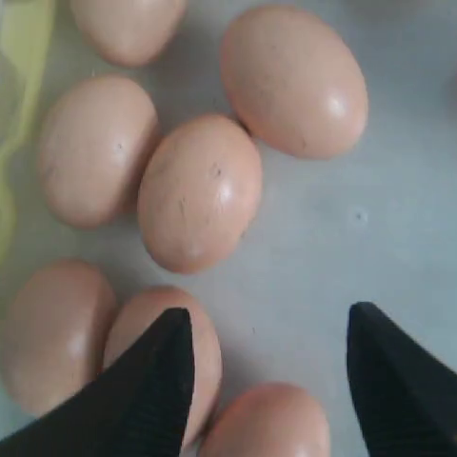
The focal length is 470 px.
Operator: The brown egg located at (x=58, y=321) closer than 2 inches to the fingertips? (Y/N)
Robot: N.
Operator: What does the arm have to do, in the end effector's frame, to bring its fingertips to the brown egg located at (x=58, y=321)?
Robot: Left by 2.9 inches, down by 0.9 inches, forward by 1.8 inches.
